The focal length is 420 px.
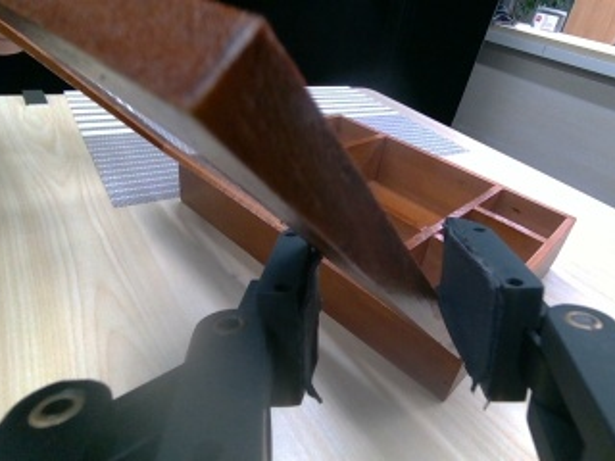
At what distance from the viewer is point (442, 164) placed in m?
0.389

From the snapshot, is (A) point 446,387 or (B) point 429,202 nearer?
(A) point 446,387

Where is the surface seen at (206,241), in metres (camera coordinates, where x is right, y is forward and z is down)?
(-0.075, 0.323, 0.008)

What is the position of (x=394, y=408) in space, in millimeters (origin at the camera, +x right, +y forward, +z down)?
(47, 218, 94)

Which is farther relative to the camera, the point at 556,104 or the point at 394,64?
the point at 556,104

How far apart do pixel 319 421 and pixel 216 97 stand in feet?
0.653

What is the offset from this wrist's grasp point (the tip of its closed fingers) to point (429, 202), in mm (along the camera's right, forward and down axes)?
(103, 297, -34)

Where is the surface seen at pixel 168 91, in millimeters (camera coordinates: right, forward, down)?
(-14, 42, -14)

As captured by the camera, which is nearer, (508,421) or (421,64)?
(508,421)

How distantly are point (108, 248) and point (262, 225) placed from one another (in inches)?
4.30

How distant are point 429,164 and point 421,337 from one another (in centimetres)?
22.4

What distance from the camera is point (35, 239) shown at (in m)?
0.303

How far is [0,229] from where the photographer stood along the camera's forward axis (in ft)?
1.012

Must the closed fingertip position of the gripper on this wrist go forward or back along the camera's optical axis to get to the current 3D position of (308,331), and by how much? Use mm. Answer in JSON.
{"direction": "back", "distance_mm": 32}

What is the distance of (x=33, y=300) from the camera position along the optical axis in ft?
0.842

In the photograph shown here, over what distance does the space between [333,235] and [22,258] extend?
29.0cm

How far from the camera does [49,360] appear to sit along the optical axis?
224mm

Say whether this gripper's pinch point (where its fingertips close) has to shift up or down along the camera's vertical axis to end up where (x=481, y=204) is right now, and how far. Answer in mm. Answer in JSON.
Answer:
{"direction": "up", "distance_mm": 28}

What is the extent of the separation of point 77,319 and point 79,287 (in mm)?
28

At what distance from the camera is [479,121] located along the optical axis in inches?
71.28

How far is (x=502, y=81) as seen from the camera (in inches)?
66.18

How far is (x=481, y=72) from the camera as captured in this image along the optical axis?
5.770 ft

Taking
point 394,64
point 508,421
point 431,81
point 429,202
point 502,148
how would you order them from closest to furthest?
point 508,421 < point 429,202 < point 394,64 < point 431,81 < point 502,148

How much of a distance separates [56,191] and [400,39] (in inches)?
46.80

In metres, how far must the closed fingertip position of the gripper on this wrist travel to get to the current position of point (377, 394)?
0.141

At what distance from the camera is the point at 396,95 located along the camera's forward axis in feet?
4.549

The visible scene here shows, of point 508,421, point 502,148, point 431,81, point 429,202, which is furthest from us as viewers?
point 502,148
